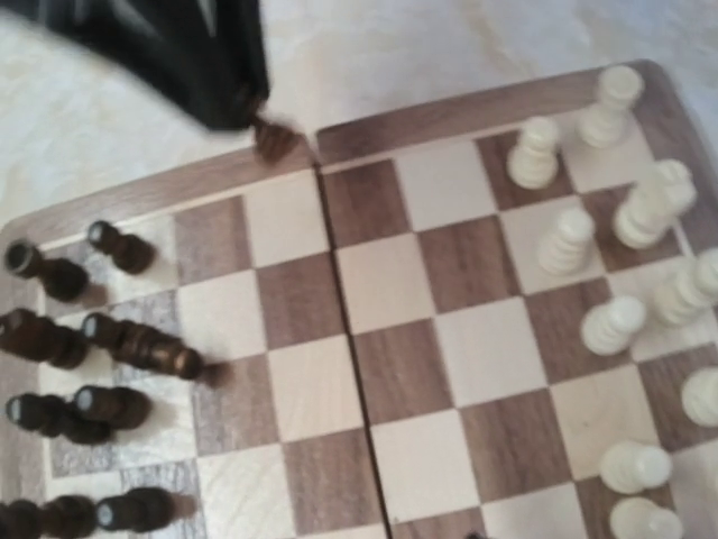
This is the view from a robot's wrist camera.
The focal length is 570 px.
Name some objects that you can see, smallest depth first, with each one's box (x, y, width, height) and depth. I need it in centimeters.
- white chess piece: [600, 440, 72, 54]; 14.6 cm
- white chess piece: [653, 248, 65, 78]; 15.3 cm
- white chess piece: [682, 367, 36, 61]; 15.5 cm
- white chess piece: [581, 296, 65, 60]; 15.7 cm
- white chess piece: [614, 159, 83, 90]; 15.9 cm
- white chess piece: [537, 208, 59, 67]; 16.8 cm
- white chess piece: [507, 117, 52, 73]; 18.5 cm
- white chess piece: [578, 66, 66, 82]; 18.7 cm
- wooden chessboard: [0, 62, 718, 477]; 18.8 cm

